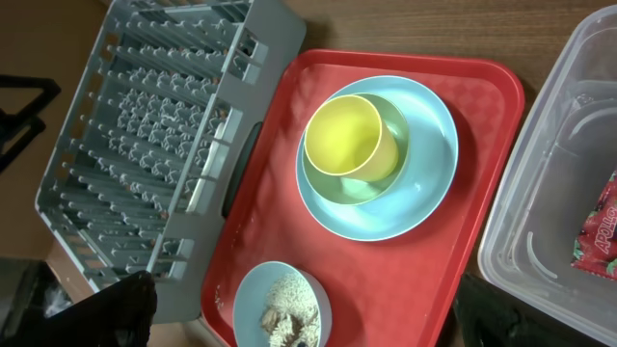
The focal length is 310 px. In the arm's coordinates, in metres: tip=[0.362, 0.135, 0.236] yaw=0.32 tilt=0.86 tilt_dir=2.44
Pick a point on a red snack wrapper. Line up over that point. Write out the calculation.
Red snack wrapper: at (597, 231)
Where the gripper would land: (440, 269)
Offset right in the picture ≈ 0.115 m
Offset up in the picture ≈ 0.028 m
Picture right, in the arm's axes = (cos(yaw), sin(yaw)) = (cos(0.32), sin(0.32)) = (0.949, 0.315)
Picture up, in the arm's axes = (-sin(yaw), cos(yaw)) = (-0.315, 0.949)
Move = offset right × picture right + offset up × picture up = 0.115 × (0.949, 0.315) + 0.028 × (-0.315, 0.949) = (0.100, 0.063) m
New position = tip + move = (0.362, 0.135) + (0.100, 0.063) = (0.462, 0.198) m
Distance to move = √(0.100² + 0.063²) = 0.118 m
Lined up to begin with (within 0.02 m)? 0.118 ≥ 0.02, so no
